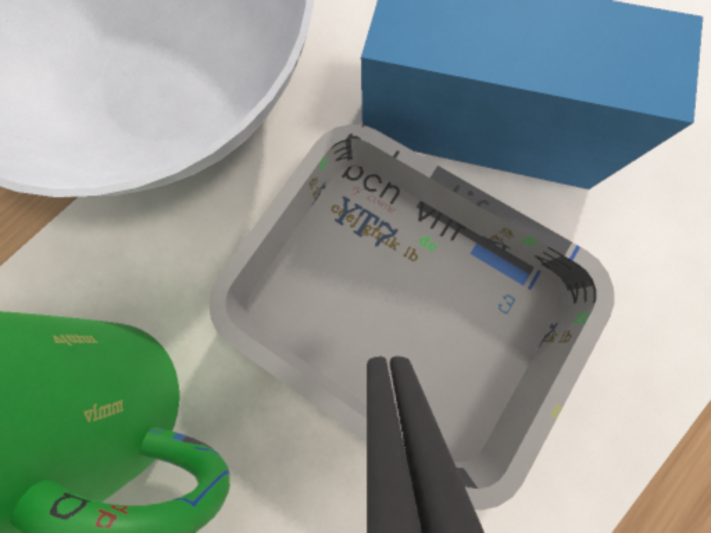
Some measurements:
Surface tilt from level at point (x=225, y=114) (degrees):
7°
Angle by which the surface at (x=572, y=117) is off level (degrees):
90°
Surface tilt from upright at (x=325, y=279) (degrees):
90°
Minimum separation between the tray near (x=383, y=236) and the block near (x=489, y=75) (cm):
1.1 cm
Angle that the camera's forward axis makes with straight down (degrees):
11°
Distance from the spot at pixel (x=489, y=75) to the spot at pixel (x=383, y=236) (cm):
7.3 cm
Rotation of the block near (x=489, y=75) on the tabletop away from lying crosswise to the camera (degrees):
15°
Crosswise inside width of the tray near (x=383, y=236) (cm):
9.0 cm
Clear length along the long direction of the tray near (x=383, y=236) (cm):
11.7 cm
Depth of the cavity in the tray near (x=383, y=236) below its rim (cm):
2.3 cm
